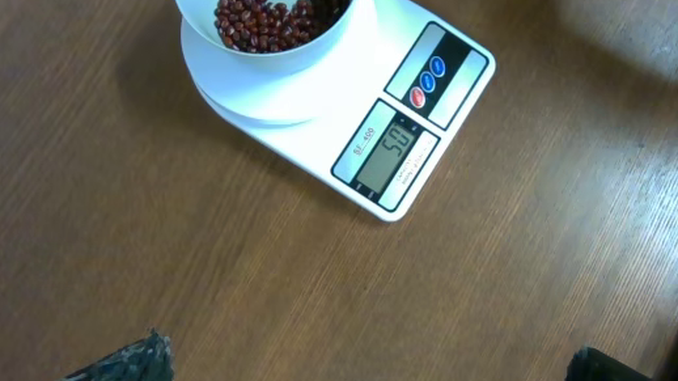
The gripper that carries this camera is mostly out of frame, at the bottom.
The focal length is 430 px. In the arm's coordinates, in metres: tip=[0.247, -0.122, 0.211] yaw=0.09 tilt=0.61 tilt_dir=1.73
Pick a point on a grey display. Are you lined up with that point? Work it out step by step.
Grey display: at (388, 143)
Where the gripper would land if lowered vertically: (388, 309)
Gap right in the image ≈ 0.000 m
Gap up in the image ≈ 0.121 m
Image right, in the arm's axes = (cos(yaw), sin(yaw)) = (cos(0.09), sin(0.09)) = (0.996, 0.090)
Image up, in the arm's axes = (-sin(yaw), cos(yaw)) = (-0.090, 0.996)
Move = gap right * image right + gap up * image up = 0.000 * (0.996, 0.090) + 0.121 * (-0.090, 0.996) = (-0.011, 0.121) m
New position = tip + move = (0.247, -0.122) + (-0.011, 0.121) = (0.236, -0.001) m
Distance to move = sqrt((-0.011)^2 + 0.121^2) = 0.121 m
Lined up (within 0.02 m)? 0.121 >= 0.02, so no
